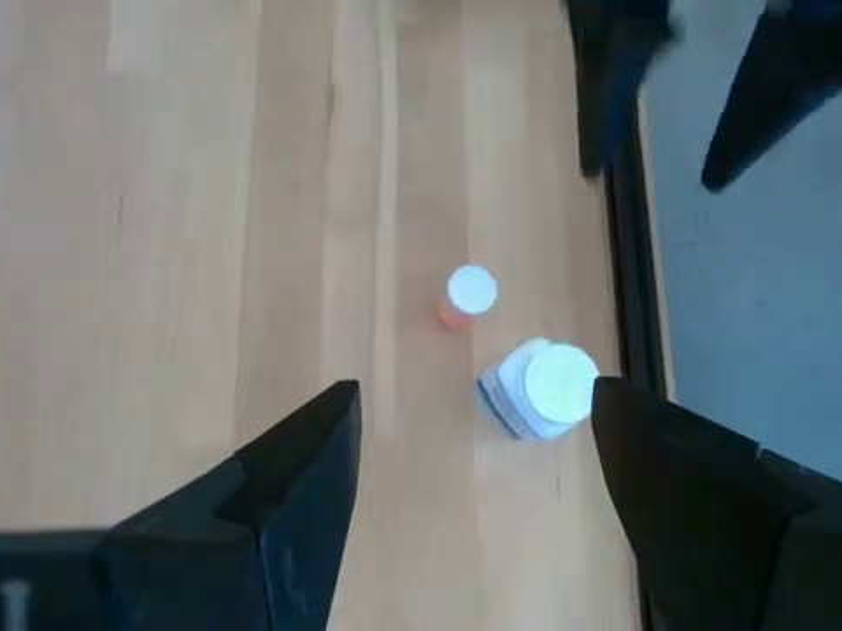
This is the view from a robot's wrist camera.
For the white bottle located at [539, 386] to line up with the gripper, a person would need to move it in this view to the left.
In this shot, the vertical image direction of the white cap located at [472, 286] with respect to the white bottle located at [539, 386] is up.
